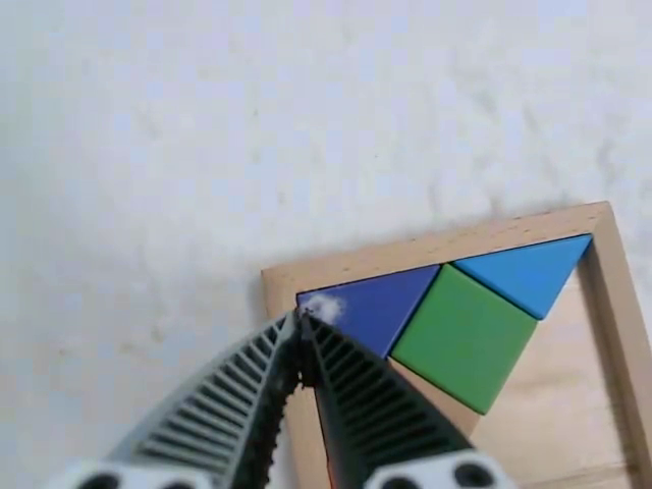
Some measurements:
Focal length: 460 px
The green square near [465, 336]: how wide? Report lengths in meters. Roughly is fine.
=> 0.04 m
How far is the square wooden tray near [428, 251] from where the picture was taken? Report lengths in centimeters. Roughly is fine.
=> 16 cm
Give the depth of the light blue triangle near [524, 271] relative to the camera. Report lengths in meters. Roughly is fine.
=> 0.15 m
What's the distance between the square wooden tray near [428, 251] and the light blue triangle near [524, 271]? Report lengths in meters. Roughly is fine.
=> 0.03 m
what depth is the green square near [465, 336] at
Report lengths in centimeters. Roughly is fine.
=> 15 cm
